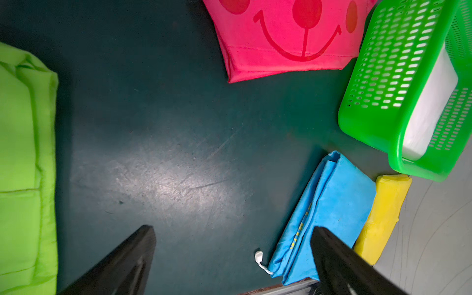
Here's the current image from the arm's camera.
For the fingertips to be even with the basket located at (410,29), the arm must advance 174 mm.
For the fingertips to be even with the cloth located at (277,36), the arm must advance 137 mm.
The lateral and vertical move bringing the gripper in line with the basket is 214 mm to the right and 114 mm up.
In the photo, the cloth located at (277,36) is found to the right of the gripper.
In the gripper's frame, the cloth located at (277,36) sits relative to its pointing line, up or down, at 104 mm up.
